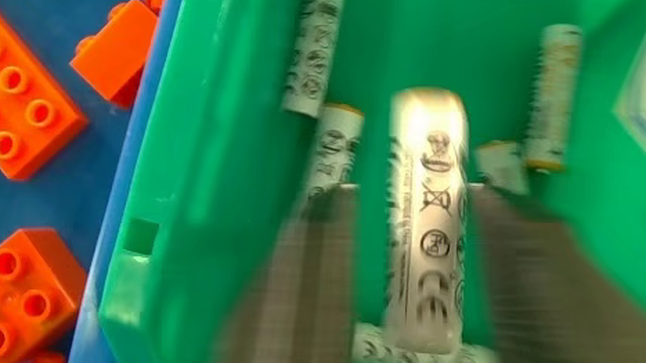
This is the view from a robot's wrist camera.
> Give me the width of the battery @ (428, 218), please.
1.3 cm.
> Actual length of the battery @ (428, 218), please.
5.0 cm.
